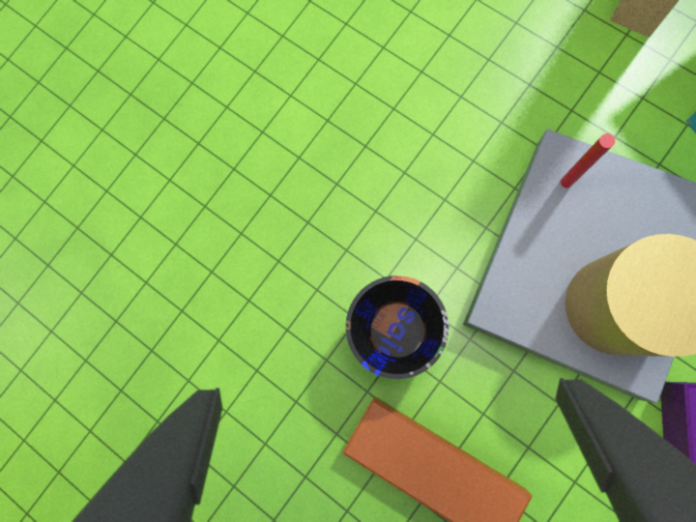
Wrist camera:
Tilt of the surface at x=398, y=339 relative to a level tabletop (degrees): 0°
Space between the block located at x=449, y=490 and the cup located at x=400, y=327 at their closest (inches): 0.6 inches
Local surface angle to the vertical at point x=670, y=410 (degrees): 0°
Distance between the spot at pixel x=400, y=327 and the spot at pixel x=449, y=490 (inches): 3.4 inches
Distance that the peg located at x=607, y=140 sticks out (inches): 2.3 inches
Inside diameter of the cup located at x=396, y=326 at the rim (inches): 1.7 inches
